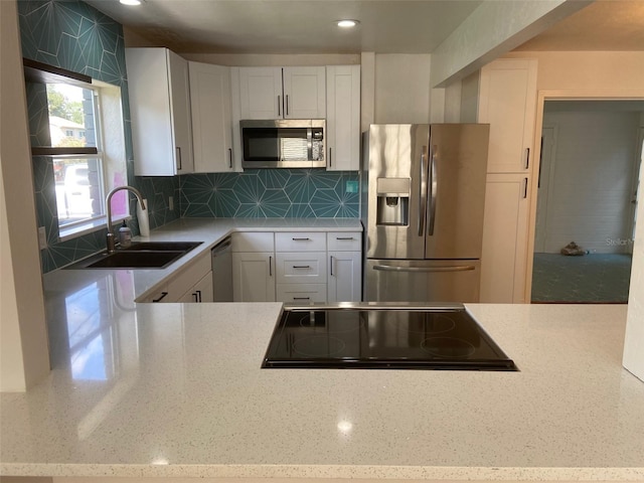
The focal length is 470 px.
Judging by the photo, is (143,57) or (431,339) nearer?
(431,339)

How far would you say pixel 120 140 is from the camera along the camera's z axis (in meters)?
3.21

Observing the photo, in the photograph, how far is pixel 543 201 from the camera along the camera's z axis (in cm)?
699

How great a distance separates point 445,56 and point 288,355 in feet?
9.98

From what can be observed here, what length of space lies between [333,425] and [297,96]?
333 cm

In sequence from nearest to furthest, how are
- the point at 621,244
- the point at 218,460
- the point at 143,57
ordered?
the point at 218,460 < the point at 143,57 < the point at 621,244

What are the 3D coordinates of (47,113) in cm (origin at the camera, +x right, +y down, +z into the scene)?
(-138, -65, 236)

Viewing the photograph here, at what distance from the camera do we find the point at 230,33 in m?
3.41

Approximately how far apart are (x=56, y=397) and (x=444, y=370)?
907mm

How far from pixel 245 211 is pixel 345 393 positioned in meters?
3.46

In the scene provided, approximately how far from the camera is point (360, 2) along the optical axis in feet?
8.89

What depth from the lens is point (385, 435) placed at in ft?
2.96

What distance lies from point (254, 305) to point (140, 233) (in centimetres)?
203

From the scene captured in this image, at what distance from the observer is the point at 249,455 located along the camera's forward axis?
0.85 meters

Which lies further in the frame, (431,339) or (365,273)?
(365,273)

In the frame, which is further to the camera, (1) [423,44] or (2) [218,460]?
(1) [423,44]

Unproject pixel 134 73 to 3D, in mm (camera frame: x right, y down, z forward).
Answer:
(-1310, -1169, 3275)

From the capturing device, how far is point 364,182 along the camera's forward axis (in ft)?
12.5

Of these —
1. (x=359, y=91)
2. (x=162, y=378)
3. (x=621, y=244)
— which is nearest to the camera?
(x=162, y=378)

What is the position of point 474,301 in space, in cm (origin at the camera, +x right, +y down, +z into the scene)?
(115, 45, 353)

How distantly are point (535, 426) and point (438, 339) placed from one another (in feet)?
1.58

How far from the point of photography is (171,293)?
7.73 feet

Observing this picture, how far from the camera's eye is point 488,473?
0.82 metres
